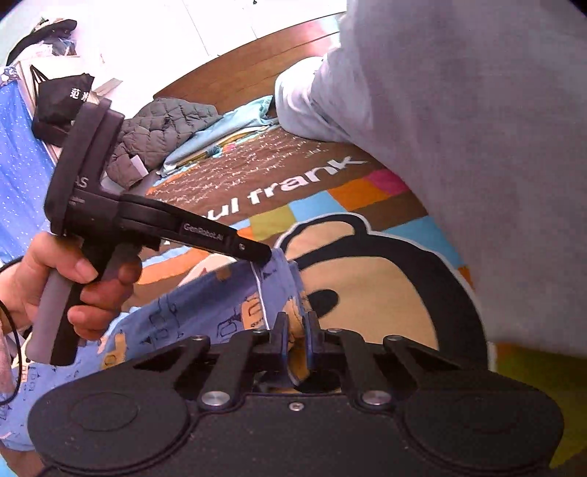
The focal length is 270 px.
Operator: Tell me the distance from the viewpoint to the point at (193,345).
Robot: Looks like 8.1 cm.
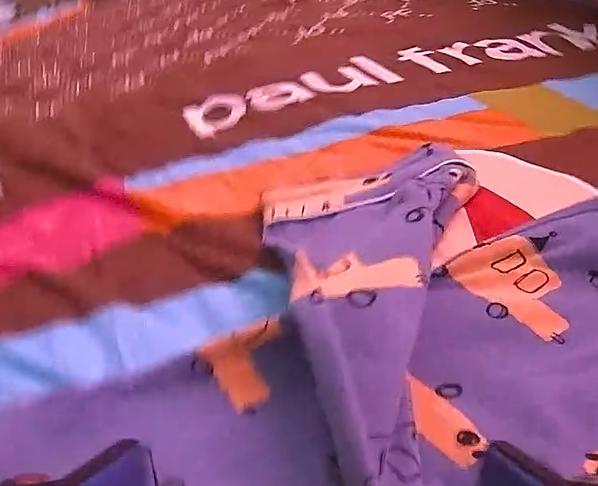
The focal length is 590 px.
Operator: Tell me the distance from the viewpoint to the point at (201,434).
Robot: Looks like 21.6 cm.
